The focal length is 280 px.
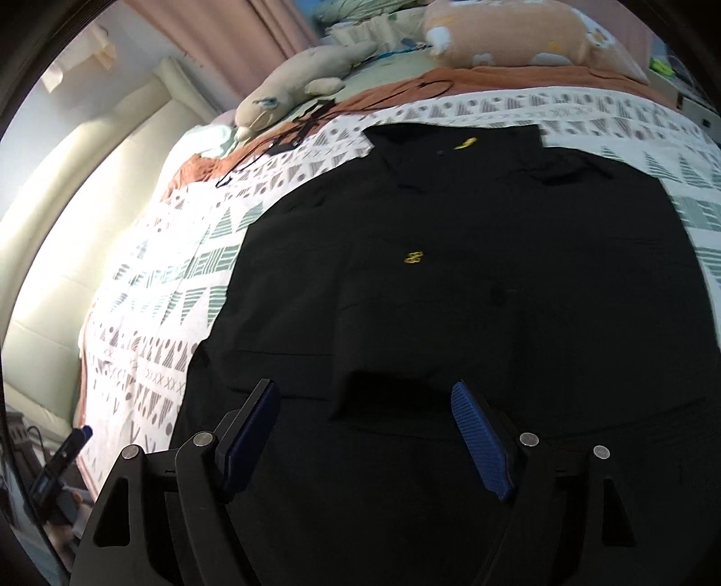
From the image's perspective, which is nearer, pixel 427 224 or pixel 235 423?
pixel 235 423

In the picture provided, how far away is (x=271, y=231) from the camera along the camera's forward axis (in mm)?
351

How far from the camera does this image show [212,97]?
1.04 m

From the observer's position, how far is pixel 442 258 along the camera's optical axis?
222 mm

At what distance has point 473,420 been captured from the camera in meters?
0.09

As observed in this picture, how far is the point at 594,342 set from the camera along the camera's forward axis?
13.8cm

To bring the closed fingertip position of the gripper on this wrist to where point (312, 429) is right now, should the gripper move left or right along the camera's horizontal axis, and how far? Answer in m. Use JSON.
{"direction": "left", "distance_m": 0.042}

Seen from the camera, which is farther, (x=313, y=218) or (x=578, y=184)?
(x=313, y=218)

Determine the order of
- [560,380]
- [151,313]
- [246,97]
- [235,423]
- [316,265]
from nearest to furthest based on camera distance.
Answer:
1. [235,423]
2. [560,380]
3. [316,265]
4. [151,313]
5. [246,97]

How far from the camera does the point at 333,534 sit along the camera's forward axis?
146 millimetres

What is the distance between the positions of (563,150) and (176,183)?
109.2 cm

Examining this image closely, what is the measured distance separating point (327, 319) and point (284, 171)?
372mm

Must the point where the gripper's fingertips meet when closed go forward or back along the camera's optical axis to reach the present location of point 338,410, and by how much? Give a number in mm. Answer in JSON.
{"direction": "forward", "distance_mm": 67}

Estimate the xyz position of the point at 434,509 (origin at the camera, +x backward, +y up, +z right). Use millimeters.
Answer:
(-136, -127, 44)

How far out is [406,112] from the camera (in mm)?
397

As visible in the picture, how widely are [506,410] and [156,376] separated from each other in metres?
0.46

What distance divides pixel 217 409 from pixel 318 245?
0.21 meters

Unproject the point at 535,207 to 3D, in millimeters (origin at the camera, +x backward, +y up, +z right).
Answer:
(-206, 92, 156)

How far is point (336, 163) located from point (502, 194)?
286 mm

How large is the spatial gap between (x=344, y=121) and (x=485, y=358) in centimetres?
51.5

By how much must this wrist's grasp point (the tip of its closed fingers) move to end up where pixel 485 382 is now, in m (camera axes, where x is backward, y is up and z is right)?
(-0.031, -0.012, 0.076)

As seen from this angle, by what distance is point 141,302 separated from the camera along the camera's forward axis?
0.52m

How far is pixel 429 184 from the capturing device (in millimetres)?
275

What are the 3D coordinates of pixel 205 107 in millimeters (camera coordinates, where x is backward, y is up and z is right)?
(-1043, 1114, -887)

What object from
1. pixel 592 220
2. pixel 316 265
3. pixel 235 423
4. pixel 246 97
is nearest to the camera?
pixel 235 423

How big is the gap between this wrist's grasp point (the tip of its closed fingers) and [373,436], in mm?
73

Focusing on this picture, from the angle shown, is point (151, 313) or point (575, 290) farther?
point (151, 313)
